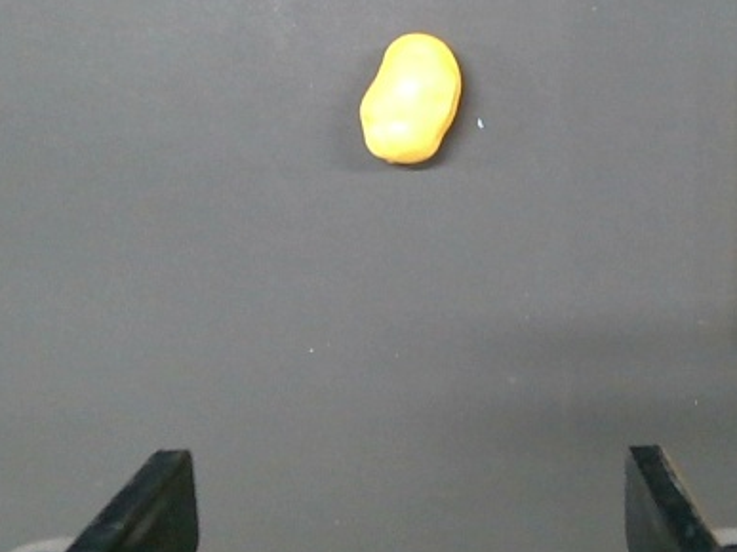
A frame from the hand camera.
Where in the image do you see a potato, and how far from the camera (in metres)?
(410, 96), 0.506 m
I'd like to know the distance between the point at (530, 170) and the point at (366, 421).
0.239 m
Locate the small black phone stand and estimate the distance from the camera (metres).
Not visible
